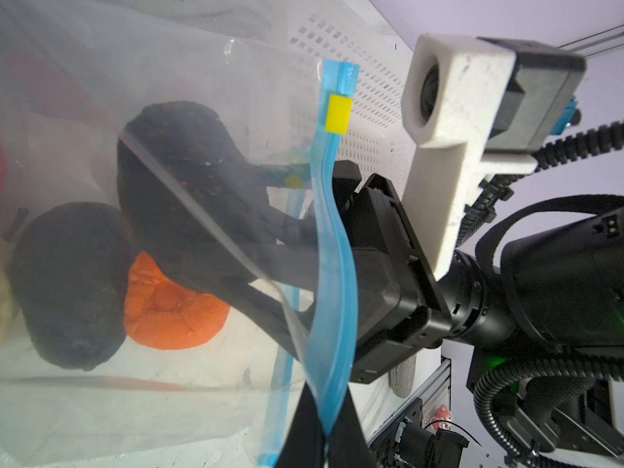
ok so the zipper at (334, 283) and the surface at (408, 389), which one is further away from the camera in this shot
Answer: the surface at (408, 389)
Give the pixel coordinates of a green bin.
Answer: not found
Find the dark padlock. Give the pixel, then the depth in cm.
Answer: not in the image
